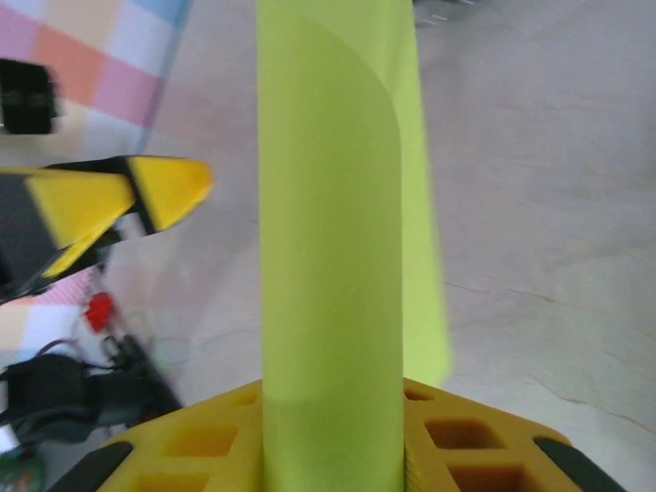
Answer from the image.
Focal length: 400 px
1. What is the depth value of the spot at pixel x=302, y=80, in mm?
about 60 mm
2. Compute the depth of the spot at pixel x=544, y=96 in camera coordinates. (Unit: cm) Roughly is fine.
about 25 cm
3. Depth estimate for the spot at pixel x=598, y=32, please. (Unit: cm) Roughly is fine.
about 23 cm
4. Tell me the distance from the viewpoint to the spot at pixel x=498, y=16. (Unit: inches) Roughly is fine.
about 11 in
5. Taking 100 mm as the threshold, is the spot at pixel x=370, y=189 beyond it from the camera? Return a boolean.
false
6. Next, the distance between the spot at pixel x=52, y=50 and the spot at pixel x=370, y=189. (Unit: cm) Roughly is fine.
about 71 cm
